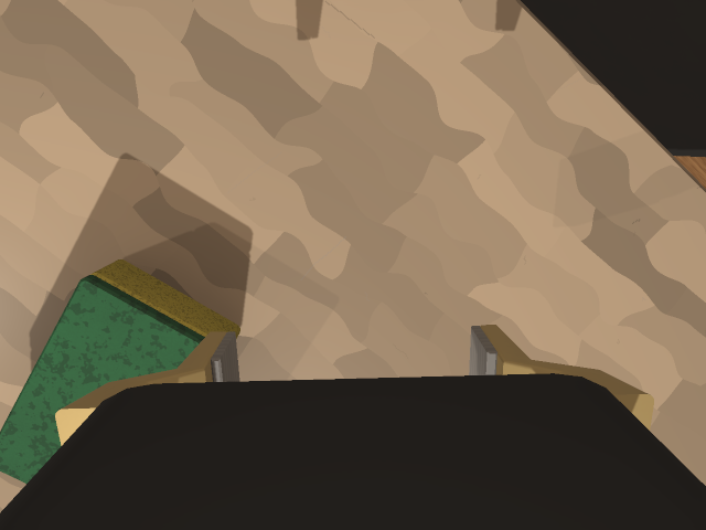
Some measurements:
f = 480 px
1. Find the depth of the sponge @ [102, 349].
~18.4cm
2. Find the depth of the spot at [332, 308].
~21.6cm
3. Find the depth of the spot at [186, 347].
~18.5cm
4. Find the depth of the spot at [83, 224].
~20.5cm
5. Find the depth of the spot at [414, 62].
~19.2cm
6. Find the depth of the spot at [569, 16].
~74.1cm
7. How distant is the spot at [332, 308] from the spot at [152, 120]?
~10.8cm
